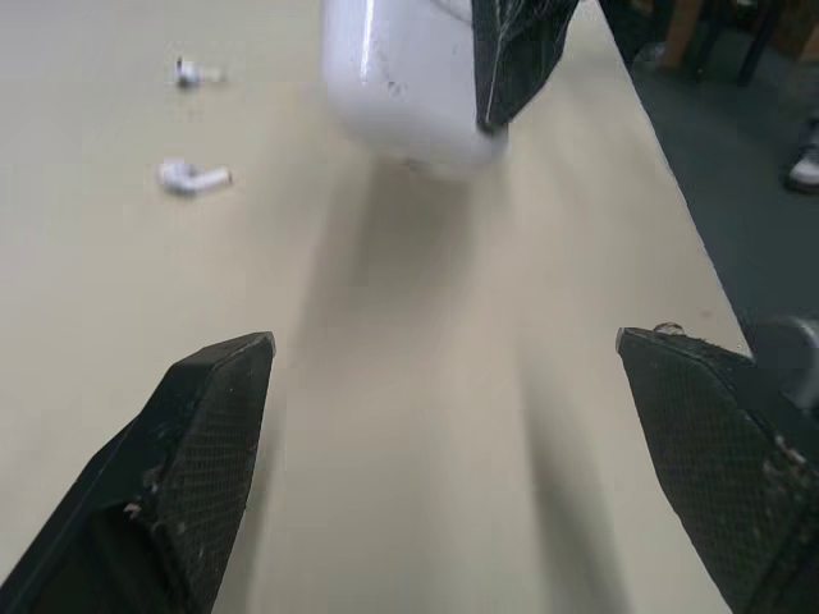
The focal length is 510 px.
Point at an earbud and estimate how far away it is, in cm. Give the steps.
Pixel: (181, 178)
Edges: (158, 172), (224, 185)
Size in pixels = √((224 - 158)² + (185 - 172)²) = 67 px
Actual size ≈ 3.0 cm
Distance = focal length · actual size / size in pixels = 510 · 3.0 / 67 = 22.8 cm
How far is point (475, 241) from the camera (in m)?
0.22
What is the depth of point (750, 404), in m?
0.06
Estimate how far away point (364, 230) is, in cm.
21.7
